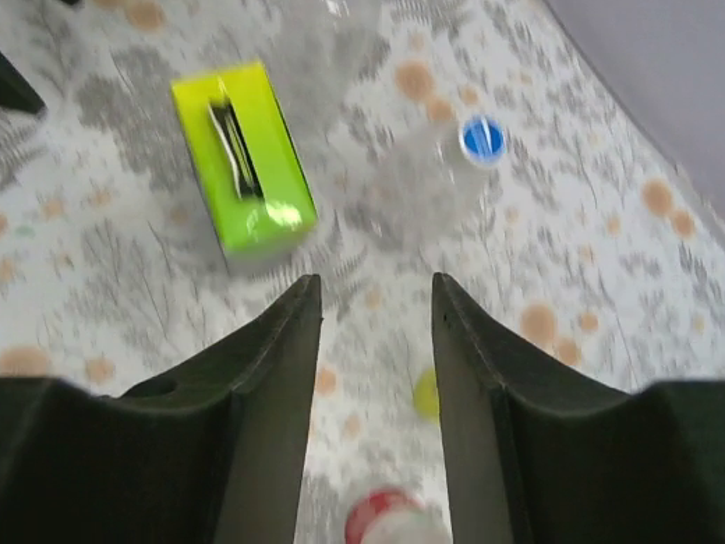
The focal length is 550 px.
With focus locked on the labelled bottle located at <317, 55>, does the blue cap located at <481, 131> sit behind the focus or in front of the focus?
In front of the focus.
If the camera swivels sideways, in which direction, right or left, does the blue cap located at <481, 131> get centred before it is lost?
Right.
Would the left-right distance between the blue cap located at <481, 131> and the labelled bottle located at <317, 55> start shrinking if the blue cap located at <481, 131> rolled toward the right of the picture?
No.
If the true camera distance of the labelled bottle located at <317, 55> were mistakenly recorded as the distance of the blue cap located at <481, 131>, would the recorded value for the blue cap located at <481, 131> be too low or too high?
Too high.
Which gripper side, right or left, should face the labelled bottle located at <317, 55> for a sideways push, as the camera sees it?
Left.
